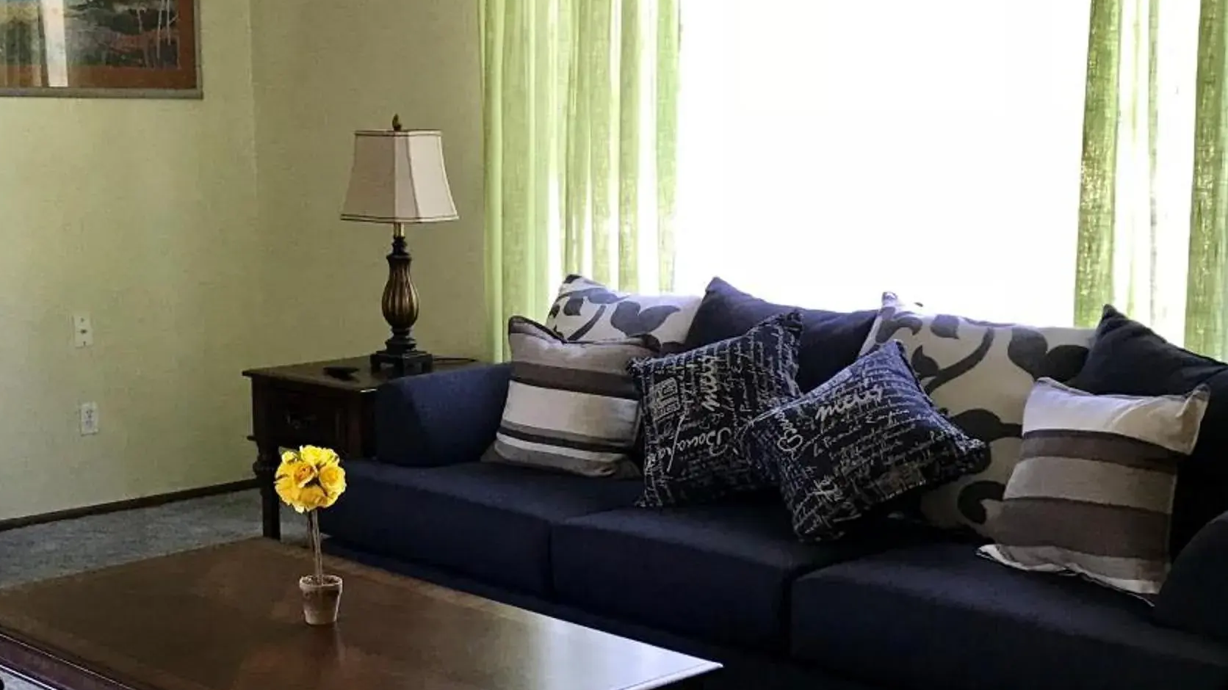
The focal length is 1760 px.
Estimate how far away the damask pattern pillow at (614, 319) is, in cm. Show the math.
Edges: (550, 304), (691, 326)
Physical size ≈ 35.8 cm
Size in the image = √((691 - 550)² + (326 - 304)²) = 143 px
Distance = focal length × physical size / size in the image = 1760 × 35.8 / 143 = 440.6 cm
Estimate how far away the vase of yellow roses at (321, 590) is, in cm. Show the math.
Edges: (310, 444), (310, 625)
Physical size ≈ 28.6 cm
Size in the image = 625 - 444 = 181 px
Distance = focal length × physical size / size in the image = 1760 × 28.6 / 181 = 278.1 cm
